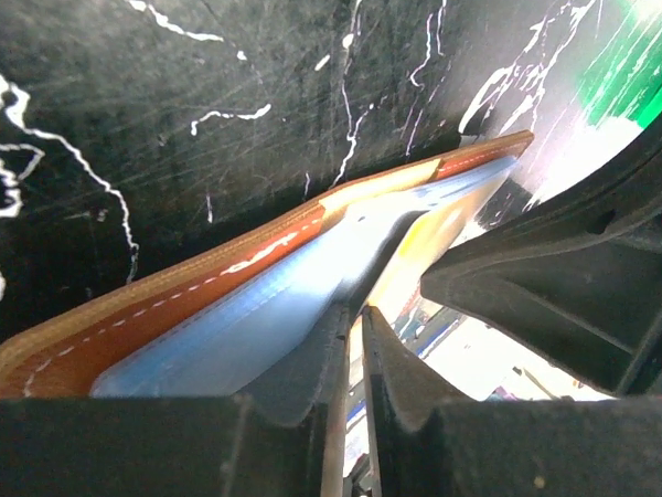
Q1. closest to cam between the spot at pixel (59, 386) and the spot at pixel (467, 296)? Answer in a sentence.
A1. That would be the spot at pixel (59, 386).

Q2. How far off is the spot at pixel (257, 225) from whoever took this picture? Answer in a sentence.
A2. It's about 91 mm away.

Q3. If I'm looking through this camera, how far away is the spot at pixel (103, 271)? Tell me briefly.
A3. 70 mm.

